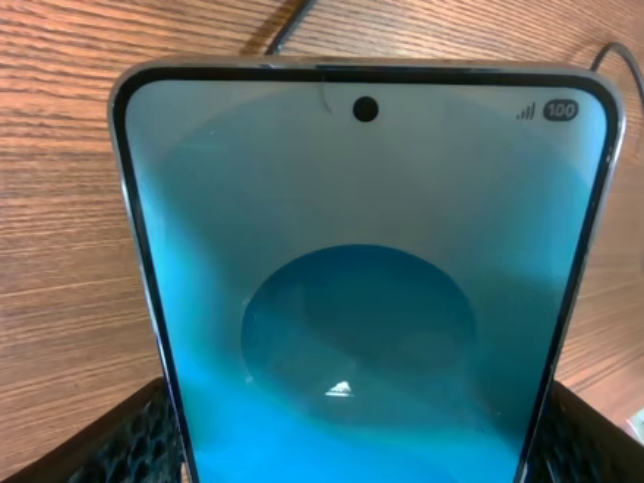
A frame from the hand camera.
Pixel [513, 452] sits 9.1 cm from the camera.
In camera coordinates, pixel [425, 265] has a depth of 7.4 cm.
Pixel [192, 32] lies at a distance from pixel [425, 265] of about 11.9 cm.
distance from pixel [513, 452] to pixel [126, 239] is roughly 13.6 cm
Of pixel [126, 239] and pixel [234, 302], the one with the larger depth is pixel [126, 239].
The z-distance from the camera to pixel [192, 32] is 15.2 cm.
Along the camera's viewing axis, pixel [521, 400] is 8.5 cm out.
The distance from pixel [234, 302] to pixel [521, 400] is 5.5 cm.
